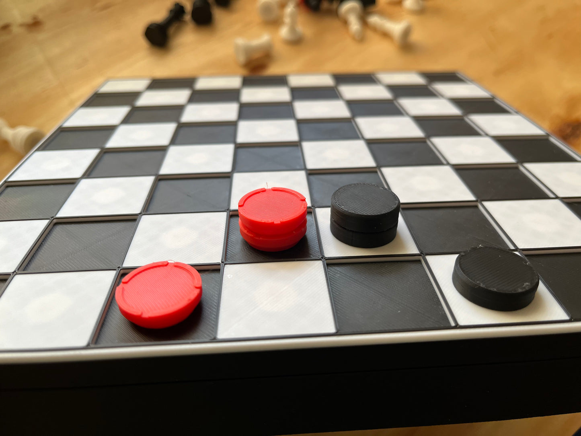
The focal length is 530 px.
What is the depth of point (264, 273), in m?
0.120
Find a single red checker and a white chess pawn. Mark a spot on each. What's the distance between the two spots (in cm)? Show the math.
Single red checker: pixel (159, 294), depth: about 10.8 cm
White chess pawn: pixel (390, 28), depth: about 26.2 cm
Gap across the image: about 13.4 cm
Depth gap = 26.2 - 10.8 = 15.4 cm
Total distance = sqrt(gap across the image^2 + depth gap^2) = sqrt(13.4^2 + 15.4^2) = 20.4 cm
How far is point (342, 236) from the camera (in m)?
0.129
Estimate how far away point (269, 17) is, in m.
0.275
